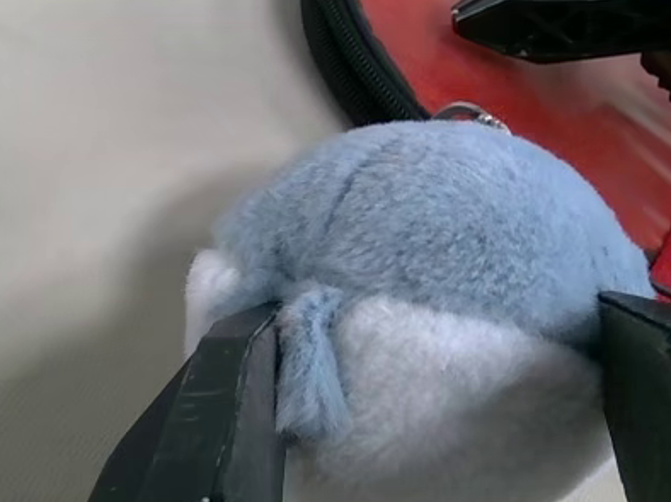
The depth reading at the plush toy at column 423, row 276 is three inches.
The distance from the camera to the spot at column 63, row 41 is six inches.
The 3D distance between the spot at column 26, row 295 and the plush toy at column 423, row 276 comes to three inches.
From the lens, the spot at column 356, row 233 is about four inches away.
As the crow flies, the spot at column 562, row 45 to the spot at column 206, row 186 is five inches.
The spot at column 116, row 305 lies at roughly five inches from the camera.
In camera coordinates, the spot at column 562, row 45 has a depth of eight inches.
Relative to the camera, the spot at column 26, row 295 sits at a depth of five inches.
